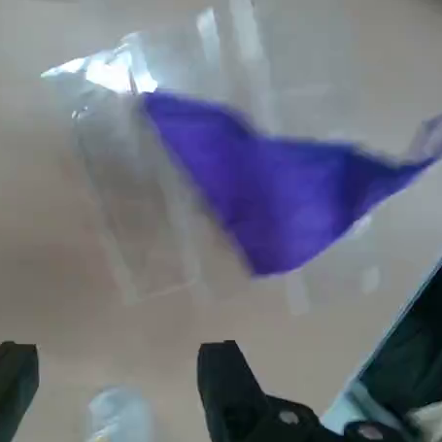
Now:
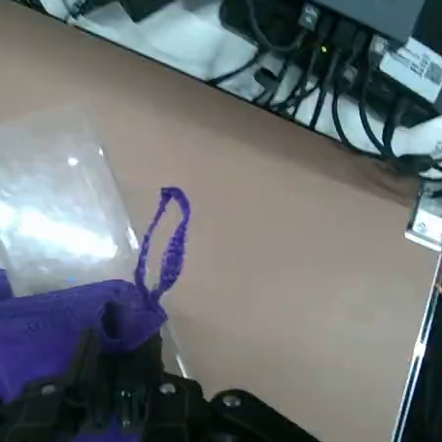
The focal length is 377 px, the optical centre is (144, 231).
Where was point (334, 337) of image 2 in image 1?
[425, 175]
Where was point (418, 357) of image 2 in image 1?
out of view
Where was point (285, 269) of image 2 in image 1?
[402, 116]
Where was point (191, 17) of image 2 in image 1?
out of view
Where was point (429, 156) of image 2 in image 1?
out of view
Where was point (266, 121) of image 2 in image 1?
out of view
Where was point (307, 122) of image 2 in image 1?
out of view
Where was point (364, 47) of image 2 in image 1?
out of view
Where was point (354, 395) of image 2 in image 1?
[426, 219]
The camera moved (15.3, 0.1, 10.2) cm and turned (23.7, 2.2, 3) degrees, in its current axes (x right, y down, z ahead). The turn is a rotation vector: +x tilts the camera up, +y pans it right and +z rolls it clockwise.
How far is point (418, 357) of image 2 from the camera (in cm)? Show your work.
Match in image 1: out of view, so can't triangulate
Estimated depth ≈ 41.2 cm
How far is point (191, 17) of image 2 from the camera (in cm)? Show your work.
Match in image 1: out of view, so can't triangulate
Estimated depth ≈ 41.1 cm
